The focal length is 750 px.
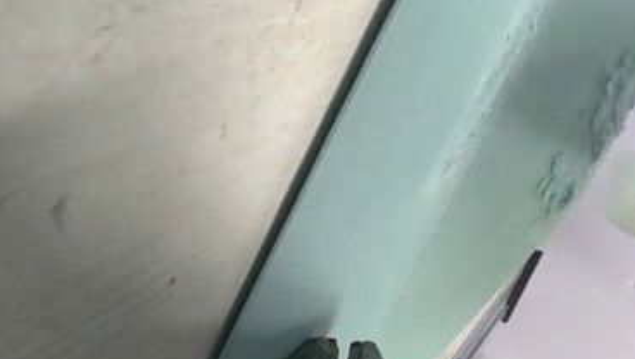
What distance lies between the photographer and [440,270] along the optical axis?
202 mm

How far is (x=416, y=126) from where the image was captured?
13.7 centimetres

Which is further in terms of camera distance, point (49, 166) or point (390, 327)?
point (390, 327)

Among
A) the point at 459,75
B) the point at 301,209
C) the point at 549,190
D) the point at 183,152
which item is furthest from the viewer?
the point at 549,190

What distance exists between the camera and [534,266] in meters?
0.748

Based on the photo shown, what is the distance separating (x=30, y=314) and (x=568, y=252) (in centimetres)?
72.0

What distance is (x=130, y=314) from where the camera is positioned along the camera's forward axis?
7.9cm

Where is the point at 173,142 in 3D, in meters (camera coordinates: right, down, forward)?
(-0.013, -0.003, 0.071)

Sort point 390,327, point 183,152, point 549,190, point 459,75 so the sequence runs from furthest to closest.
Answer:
point 549,190, point 390,327, point 459,75, point 183,152

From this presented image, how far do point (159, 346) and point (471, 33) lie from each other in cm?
8.3

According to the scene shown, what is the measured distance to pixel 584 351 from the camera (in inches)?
29.27

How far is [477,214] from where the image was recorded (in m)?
0.203

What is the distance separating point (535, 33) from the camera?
175mm

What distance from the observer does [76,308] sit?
70 mm

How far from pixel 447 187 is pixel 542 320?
630mm

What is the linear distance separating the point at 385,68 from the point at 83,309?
58 millimetres

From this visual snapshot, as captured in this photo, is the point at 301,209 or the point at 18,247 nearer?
the point at 18,247

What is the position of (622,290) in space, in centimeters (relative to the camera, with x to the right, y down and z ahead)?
(30.0, 10.9, 70.8)

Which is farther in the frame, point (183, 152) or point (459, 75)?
point (459, 75)

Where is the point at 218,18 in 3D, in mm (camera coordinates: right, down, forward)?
(-9, -14, 68)

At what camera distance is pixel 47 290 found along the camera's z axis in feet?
0.212

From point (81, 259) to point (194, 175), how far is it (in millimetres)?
15

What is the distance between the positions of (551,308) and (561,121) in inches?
23.27
